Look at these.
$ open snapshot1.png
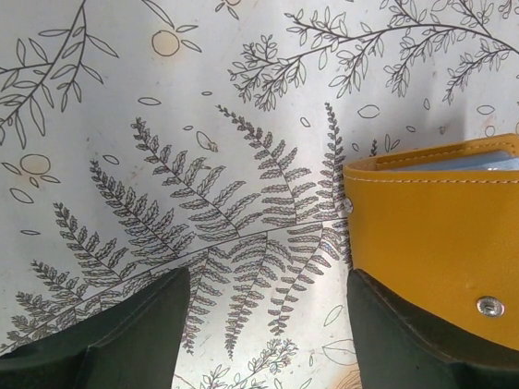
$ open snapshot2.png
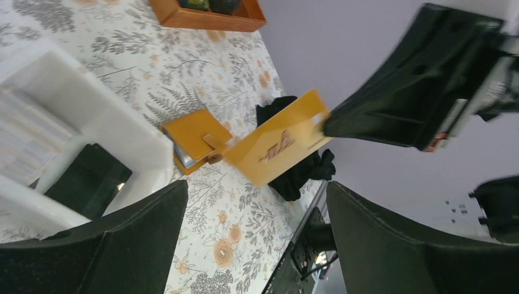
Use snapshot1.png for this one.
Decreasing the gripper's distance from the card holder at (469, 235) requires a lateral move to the right.
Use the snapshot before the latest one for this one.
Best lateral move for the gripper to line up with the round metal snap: right.
